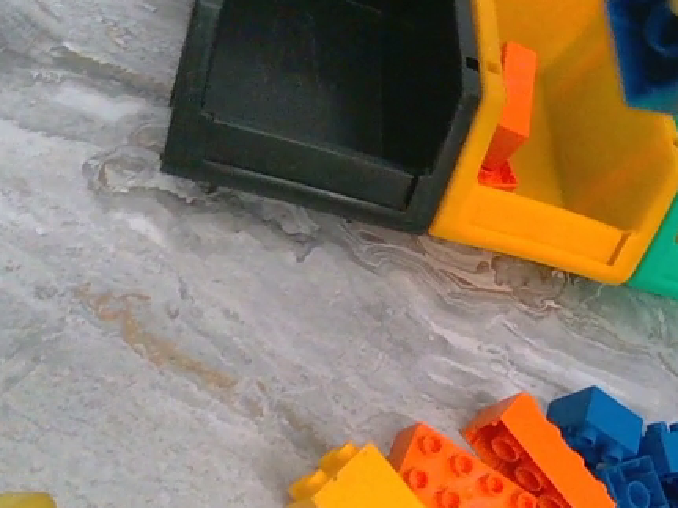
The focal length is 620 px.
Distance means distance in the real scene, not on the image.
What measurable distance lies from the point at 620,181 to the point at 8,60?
30.4 cm

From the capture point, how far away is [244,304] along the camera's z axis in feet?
0.870

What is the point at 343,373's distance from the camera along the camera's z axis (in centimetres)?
26.8

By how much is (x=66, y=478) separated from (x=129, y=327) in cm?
6.0

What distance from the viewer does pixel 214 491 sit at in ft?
0.741

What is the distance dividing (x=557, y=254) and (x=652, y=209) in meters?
0.054

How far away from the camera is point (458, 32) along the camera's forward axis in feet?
0.912

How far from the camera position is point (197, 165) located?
0.251 meters

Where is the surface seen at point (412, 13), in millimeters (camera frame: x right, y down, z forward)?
(40, -128, 338)

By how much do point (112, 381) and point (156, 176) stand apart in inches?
3.71

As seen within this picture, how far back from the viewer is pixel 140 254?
0.258 meters

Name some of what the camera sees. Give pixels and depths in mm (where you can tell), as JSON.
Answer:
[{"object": "orange lego", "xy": [510, 115]}, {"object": "orange-yellow bin", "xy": [565, 170], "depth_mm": 377}]

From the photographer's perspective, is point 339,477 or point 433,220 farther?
point 433,220

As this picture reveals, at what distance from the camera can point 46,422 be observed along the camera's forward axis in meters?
0.215

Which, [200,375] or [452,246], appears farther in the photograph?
[452,246]

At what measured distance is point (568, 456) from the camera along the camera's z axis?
0.837 ft

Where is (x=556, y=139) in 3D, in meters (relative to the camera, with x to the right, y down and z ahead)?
(0.138, -0.073, 0.392)

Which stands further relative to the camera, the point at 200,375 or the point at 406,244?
the point at 406,244
